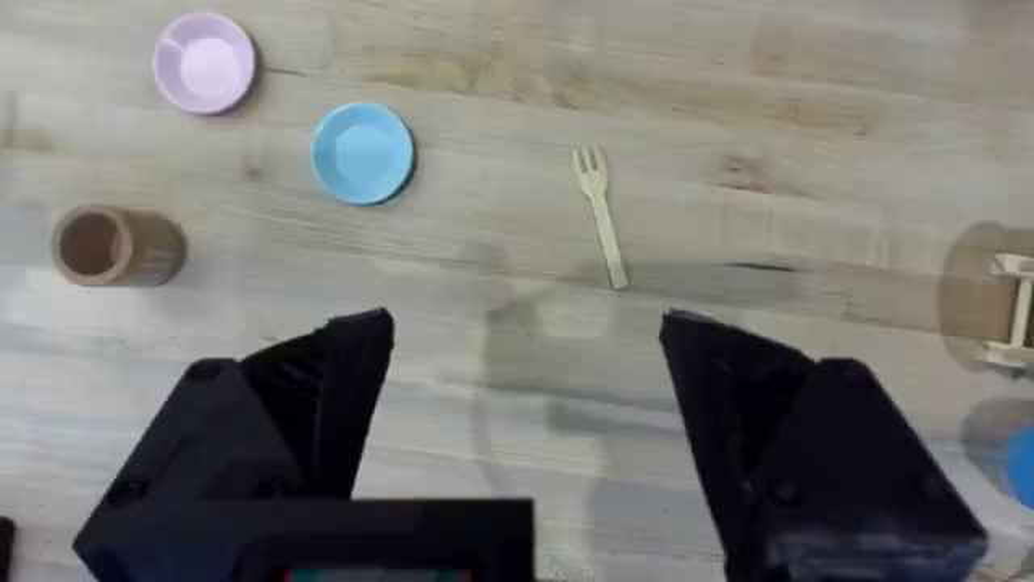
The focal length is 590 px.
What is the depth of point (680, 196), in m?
0.469
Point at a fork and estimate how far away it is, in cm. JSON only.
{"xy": [601, 210], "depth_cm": 46.4}
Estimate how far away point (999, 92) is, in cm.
47.1
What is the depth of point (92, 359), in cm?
46.5
